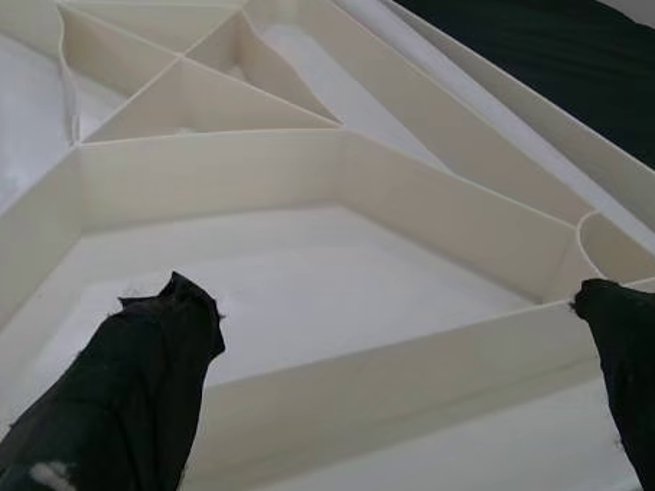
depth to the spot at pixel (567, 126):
280 millimeters
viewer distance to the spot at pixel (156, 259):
208 millimeters
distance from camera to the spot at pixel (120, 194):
216 millimeters
